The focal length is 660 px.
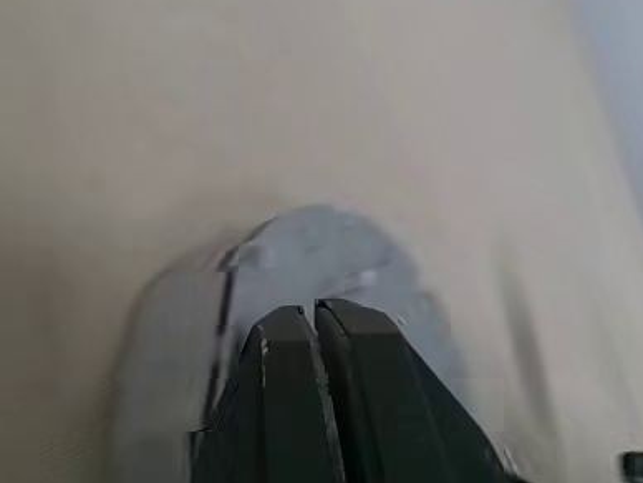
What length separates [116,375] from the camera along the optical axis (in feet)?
0.343

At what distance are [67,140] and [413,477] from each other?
0.083 meters

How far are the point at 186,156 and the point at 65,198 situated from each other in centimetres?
3.4

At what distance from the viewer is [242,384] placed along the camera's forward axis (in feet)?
0.244

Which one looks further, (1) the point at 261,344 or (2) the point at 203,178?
(2) the point at 203,178

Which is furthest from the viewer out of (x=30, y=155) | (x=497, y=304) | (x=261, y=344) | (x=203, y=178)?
(x=497, y=304)

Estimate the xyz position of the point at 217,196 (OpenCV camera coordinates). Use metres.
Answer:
(-0.023, -0.010, 0.142)

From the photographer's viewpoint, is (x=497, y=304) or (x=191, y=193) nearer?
(x=191, y=193)

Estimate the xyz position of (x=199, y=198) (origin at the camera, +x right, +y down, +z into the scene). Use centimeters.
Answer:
(-2.6, -0.9, 13.6)

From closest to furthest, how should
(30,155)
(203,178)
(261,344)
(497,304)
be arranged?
1. (261,344)
2. (30,155)
3. (203,178)
4. (497,304)

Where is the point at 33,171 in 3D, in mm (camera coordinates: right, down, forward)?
(-48, -12, 104)

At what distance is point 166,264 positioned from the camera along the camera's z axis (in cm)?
12.3

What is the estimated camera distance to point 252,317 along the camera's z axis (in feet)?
0.306

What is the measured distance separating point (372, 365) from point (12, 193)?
0.064 meters

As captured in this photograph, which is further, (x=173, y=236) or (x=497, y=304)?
(x=497, y=304)

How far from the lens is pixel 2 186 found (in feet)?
0.324

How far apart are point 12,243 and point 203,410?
0.135 ft

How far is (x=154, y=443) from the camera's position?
89 millimetres

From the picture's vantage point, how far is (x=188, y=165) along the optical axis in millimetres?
136

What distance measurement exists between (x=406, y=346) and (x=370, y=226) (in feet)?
0.181

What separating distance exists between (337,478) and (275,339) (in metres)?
0.021

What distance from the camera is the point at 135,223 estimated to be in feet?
0.391

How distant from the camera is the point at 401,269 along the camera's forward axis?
0.450ft
